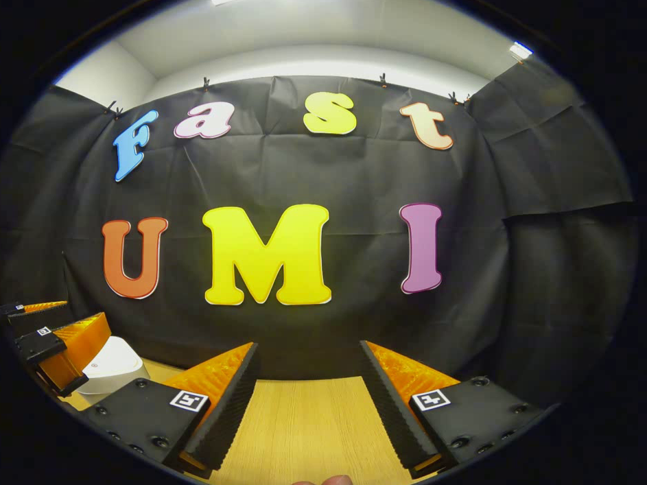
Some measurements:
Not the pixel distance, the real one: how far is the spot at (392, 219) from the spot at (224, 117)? 70.4 centimeters.
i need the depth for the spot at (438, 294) 63.5 centimeters.
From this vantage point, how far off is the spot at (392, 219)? 62.6 centimeters.
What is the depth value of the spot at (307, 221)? 58.8 centimeters.
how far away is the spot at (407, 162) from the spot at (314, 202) 37.9 centimeters.
